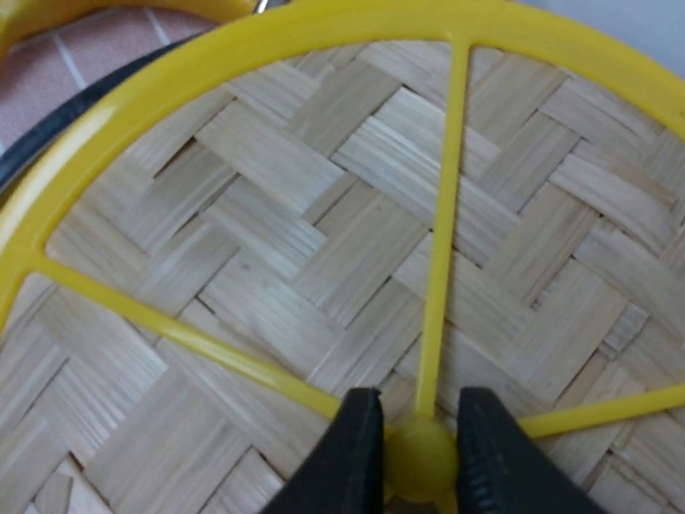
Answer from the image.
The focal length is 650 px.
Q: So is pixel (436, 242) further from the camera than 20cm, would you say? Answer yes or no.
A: no
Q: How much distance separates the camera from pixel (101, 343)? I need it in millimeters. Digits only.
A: 132
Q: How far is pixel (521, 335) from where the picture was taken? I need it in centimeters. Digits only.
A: 12.3
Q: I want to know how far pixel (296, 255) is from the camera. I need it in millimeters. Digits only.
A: 131
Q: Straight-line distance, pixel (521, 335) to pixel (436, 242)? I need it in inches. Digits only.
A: 1.0
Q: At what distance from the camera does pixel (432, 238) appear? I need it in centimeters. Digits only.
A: 13.0
